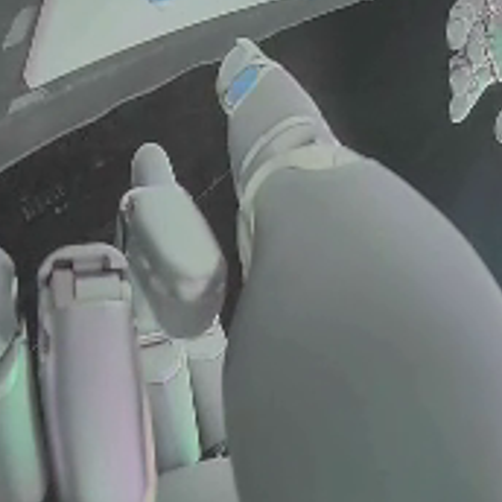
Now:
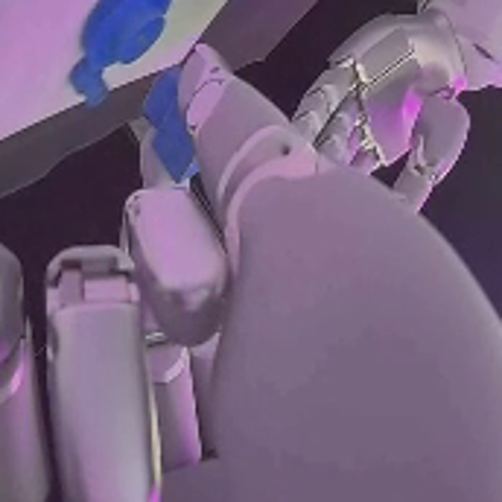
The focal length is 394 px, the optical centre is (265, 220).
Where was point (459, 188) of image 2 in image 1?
out of view
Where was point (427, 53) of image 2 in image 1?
out of view
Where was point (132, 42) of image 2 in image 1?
out of view
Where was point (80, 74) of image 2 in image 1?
out of view
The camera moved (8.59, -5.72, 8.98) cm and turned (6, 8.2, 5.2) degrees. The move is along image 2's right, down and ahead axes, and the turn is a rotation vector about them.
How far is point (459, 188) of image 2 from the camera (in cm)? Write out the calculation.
In image 1: out of view, so can't triangulate
Depth by eye ≈ 114.8 cm
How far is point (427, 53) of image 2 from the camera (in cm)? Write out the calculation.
In image 1: out of view, so can't triangulate
Depth by eye ≈ 26.2 cm
